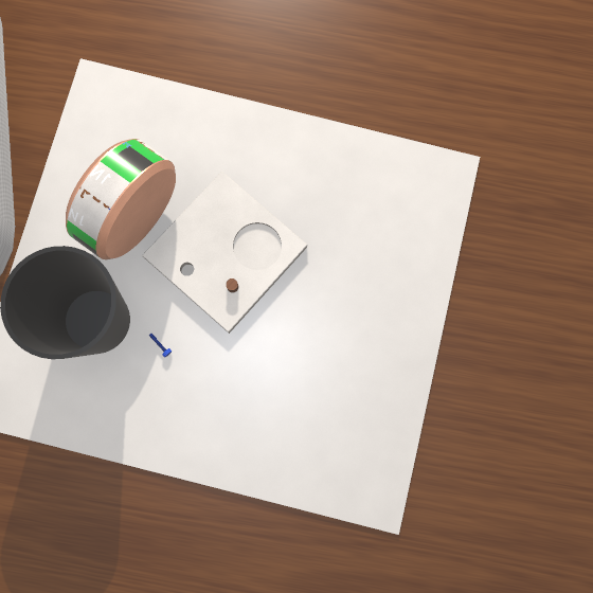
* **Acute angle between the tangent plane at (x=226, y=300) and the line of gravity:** 90 deg
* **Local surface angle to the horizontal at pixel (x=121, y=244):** 90 deg
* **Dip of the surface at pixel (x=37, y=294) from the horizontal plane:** 83 deg
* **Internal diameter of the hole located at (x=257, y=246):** 4 centimetres
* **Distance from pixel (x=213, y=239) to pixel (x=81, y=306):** 11 centimetres
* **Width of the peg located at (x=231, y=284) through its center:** 1 centimetre
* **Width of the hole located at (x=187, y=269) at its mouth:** 1 centimetre
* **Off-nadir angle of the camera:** 10 deg
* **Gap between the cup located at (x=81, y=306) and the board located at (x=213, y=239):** 3 centimetres
